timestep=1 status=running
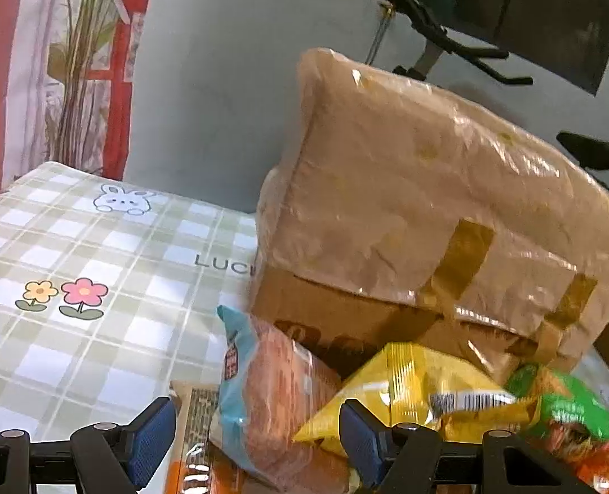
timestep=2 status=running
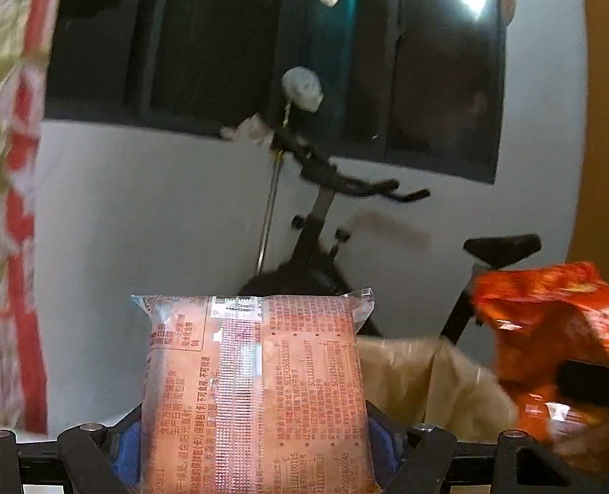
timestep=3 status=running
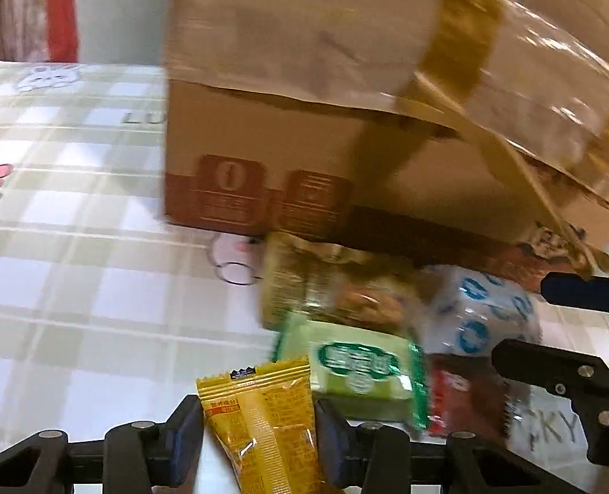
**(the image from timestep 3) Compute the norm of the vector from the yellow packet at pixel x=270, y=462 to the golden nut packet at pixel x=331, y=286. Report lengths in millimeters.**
101 millimeters

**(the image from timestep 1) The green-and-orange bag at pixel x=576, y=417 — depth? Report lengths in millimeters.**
218 millimeters

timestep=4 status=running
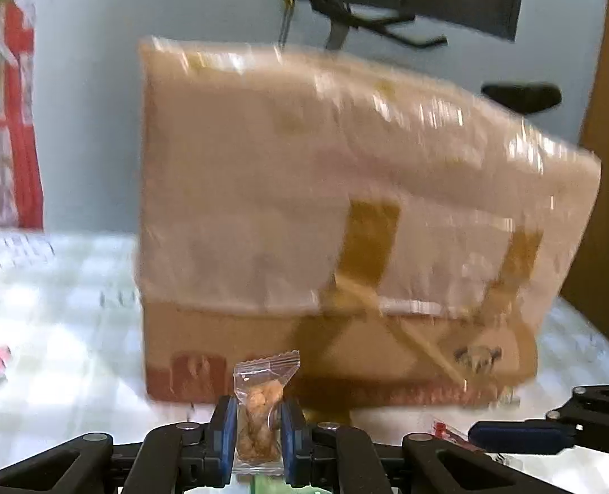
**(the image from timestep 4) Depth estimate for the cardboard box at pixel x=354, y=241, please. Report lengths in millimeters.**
223 millimeters

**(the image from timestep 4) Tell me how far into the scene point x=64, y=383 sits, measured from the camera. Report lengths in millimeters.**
256 millimeters

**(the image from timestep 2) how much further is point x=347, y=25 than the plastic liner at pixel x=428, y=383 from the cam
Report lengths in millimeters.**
1389 millimeters

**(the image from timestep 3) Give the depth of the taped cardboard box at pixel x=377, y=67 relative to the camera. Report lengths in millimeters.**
165 millimeters

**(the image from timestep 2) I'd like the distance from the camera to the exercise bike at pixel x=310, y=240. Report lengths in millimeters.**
1429 millimeters

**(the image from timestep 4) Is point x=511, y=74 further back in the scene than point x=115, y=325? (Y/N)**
Y

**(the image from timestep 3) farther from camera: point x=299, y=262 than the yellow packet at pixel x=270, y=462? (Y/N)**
Y

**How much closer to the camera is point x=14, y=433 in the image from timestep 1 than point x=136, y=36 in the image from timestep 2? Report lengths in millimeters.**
1207 millimeters

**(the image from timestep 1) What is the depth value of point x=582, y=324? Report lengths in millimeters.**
285 millimeters

